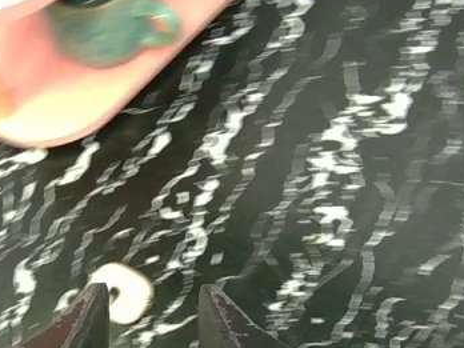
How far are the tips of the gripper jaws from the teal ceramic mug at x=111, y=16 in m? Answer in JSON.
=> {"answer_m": 0.374}
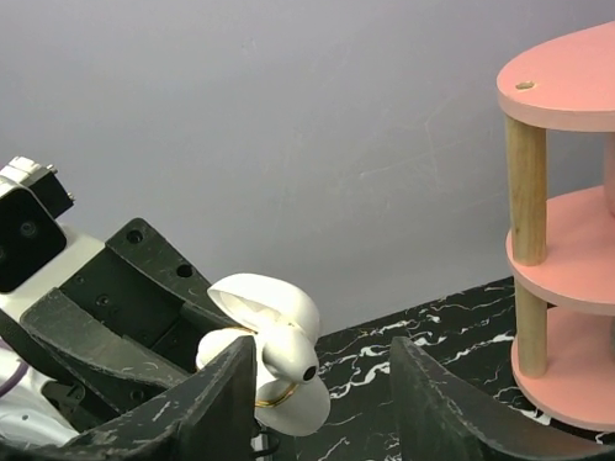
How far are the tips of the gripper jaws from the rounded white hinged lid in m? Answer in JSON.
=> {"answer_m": 0.024}
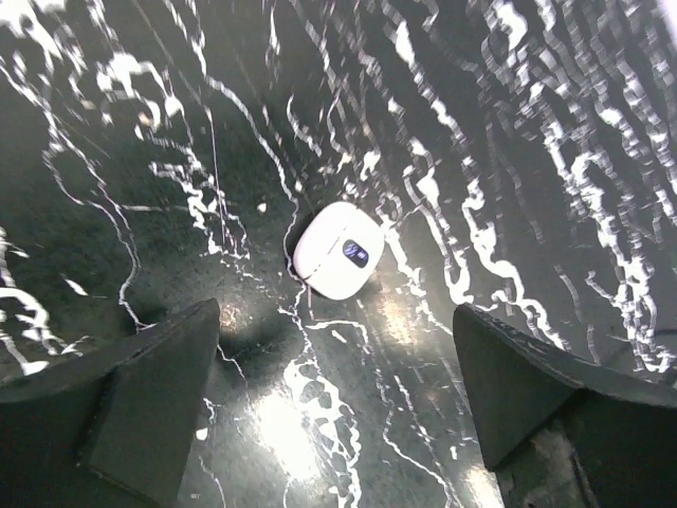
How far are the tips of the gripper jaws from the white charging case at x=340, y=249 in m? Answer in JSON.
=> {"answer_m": 0.087}
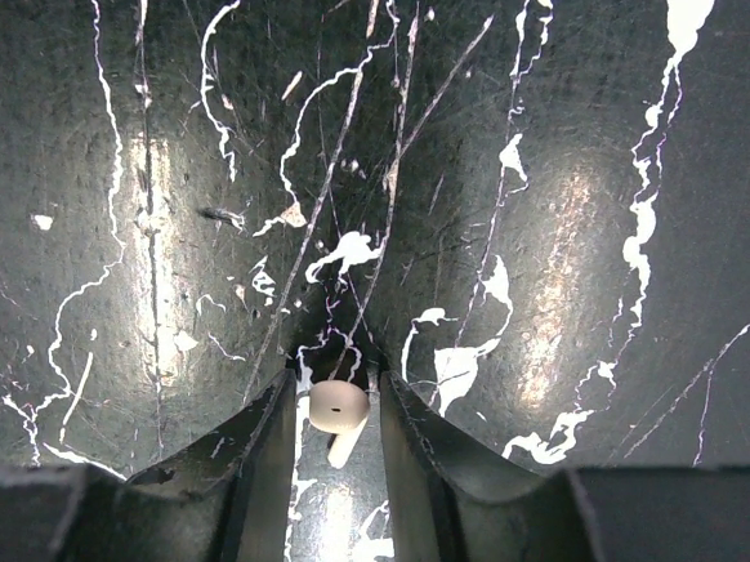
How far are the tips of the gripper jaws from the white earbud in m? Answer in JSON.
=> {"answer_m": 0.009}
